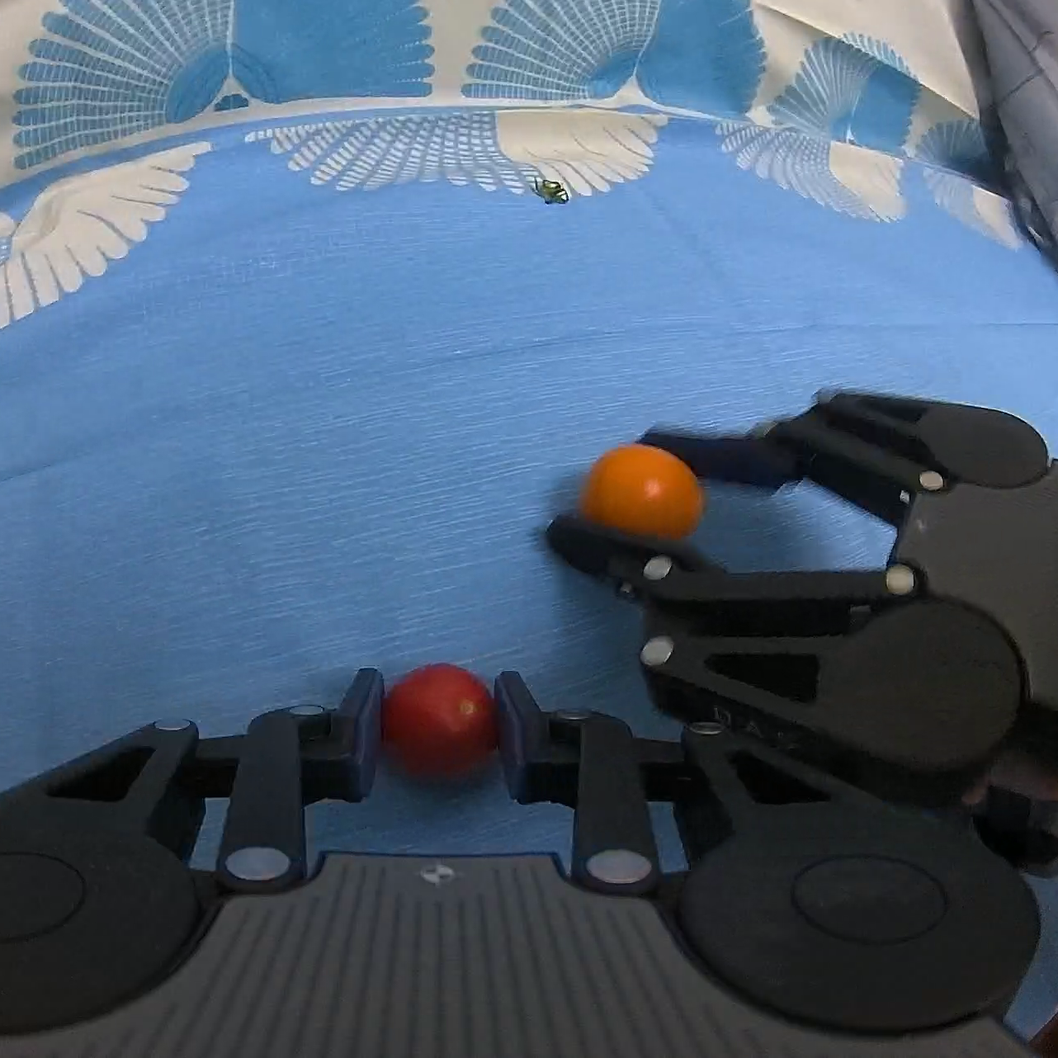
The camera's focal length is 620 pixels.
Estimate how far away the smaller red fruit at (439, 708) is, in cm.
14.4
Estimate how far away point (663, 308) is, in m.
0.249
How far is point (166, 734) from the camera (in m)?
0.090
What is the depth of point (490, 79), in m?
0.335
